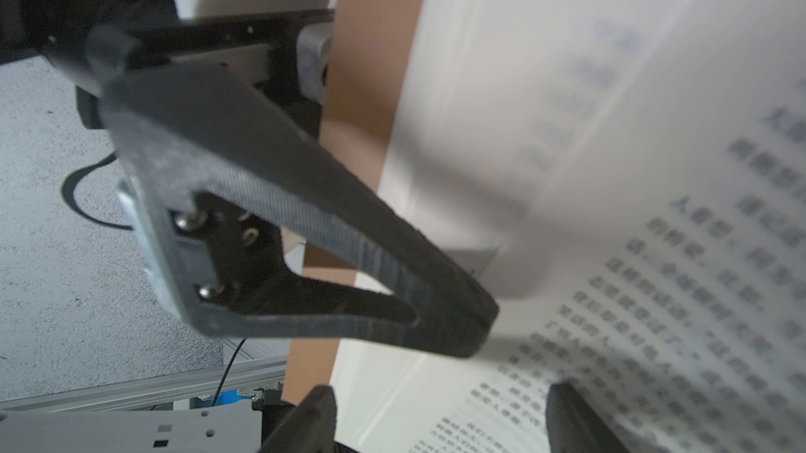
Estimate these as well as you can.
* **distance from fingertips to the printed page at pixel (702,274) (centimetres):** 6.8
